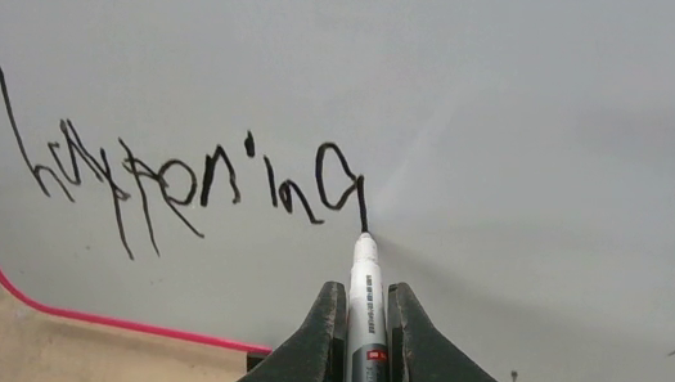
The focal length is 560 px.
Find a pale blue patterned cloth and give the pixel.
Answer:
This photo doesn't show any pale blue patterned cloth.
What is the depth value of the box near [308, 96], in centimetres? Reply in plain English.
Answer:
No box in view, so I can't say.
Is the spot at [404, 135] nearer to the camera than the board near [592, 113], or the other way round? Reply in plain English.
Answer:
The board near [592, 113], it seems.
